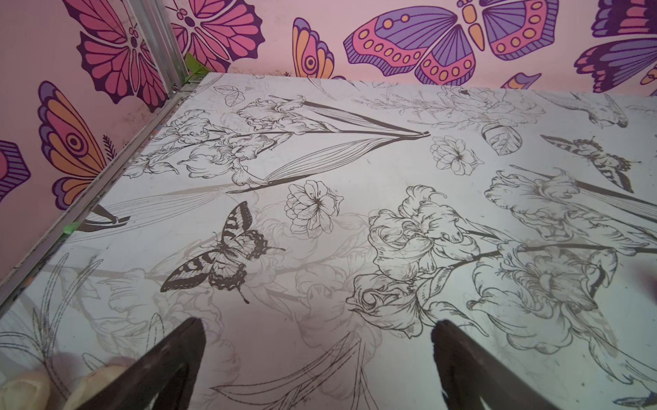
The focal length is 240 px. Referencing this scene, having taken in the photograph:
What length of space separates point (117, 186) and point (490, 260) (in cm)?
34.8

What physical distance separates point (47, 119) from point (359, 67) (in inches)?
16.12

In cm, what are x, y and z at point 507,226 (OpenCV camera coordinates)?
(15.9, 1.7, 21.7)

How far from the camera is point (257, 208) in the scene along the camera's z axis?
0.22m

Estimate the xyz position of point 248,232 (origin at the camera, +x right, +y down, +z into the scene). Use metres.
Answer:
(-0.070, 0.022, 0.202)

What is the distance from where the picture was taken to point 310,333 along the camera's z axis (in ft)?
0.52

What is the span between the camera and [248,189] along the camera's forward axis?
0.764ft

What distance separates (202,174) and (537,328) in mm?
304

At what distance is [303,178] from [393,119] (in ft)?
0.51

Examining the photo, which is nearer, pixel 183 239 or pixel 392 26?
pixel 183 239

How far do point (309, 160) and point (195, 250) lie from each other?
138 mm

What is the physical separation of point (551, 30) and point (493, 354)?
44.6 centimetres

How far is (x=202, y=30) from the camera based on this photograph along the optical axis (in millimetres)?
370

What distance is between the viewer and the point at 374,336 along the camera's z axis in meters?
0.16

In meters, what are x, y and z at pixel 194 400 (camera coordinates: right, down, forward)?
(-0.076, 0.104, 0.133)

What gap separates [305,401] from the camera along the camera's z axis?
0.447ft

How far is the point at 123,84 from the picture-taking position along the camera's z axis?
0.33 meters

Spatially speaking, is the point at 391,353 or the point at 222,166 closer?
the point at 391,353

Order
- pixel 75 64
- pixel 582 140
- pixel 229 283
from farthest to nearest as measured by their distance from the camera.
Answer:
pixel 582 140
pixel 75 64
pixel 229 283

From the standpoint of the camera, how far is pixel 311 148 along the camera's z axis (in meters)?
0.27

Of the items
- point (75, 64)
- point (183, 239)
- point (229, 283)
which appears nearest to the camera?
point (229, 283)

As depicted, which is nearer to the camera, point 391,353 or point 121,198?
point 391,353

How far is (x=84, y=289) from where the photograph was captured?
16.7 cm
